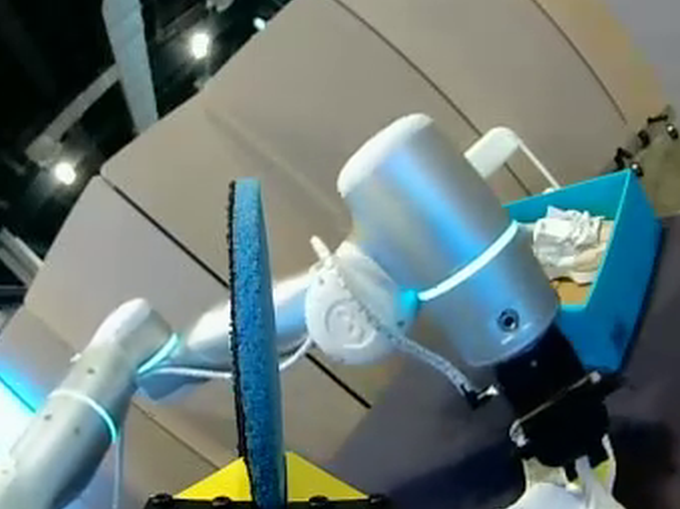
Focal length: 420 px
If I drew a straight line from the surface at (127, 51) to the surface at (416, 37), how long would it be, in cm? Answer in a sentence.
Between the surface at (127, 51) and the surface at (416, 37), the distance is 413.6 cm.
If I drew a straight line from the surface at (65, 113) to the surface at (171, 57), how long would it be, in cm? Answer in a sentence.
Between the surface at (65, 113) and the surface at (171, 57), the distance is 162.3 cm.
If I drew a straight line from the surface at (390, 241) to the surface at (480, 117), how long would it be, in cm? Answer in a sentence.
Between the surface at (390, 241) and the surface at (480, 117), the distance is 202.5 cm.
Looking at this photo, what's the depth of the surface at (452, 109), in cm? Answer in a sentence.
From where the picture was taken, the surface at (452, 109) is about 204.5 cm away.
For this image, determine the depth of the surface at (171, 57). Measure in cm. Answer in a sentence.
In camera coordinates, the surface at (171, 57) has a depth of 501.5 cm.
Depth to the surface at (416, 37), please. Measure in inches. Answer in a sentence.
In this image, the depth of the surface at (416, 37) is roughly 76.0 in.
